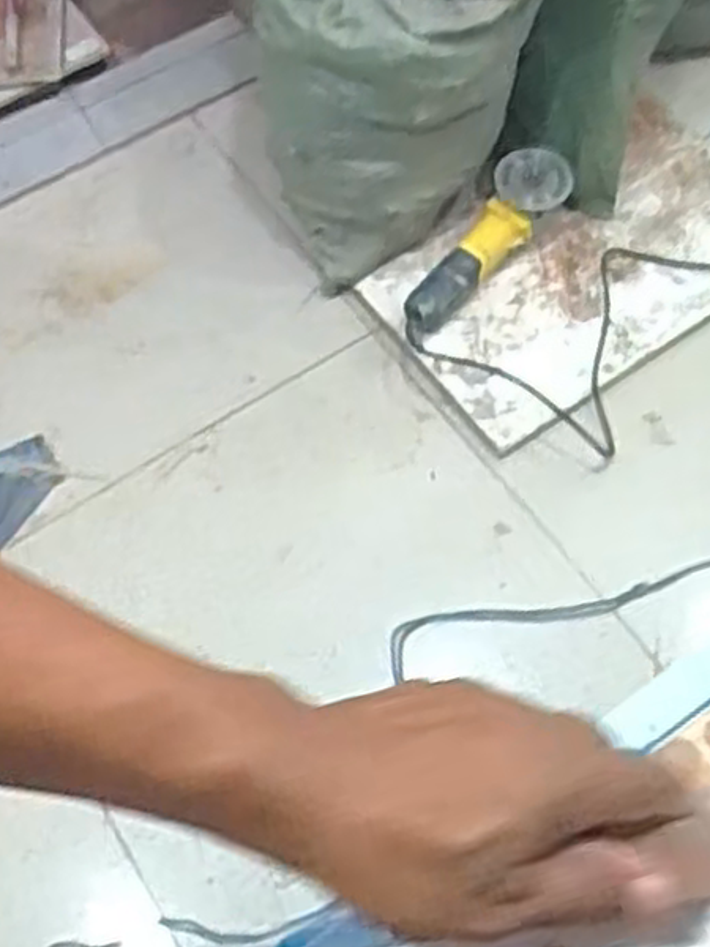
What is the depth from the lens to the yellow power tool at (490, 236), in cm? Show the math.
Edge pixels: (568, 163), (404, 329)
Physical size across the view ≈ 30.8 cm
Apparent size = √((568 − 404)² + (329 − 163)²) = 233 px
Focal length ≈ 1100 px
Distance from the camera = focal length × physical size ÷ apparent size = 1100 × 30.8 ÷ 233 = 145.4 cm
